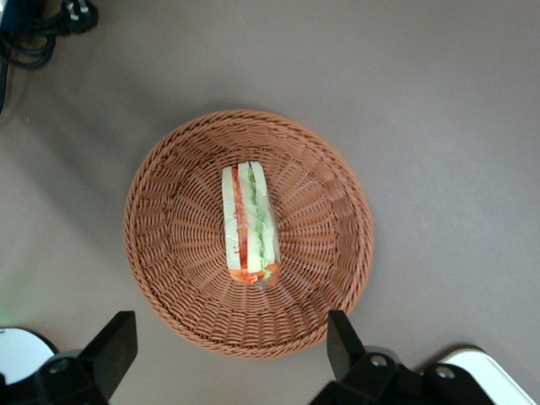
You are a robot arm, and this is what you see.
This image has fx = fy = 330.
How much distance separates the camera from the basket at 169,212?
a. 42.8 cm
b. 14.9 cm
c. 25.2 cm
a
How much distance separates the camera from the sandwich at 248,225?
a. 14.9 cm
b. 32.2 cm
b
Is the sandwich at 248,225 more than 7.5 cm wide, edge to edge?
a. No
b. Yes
a
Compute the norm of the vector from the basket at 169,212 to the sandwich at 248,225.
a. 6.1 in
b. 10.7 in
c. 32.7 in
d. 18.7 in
a
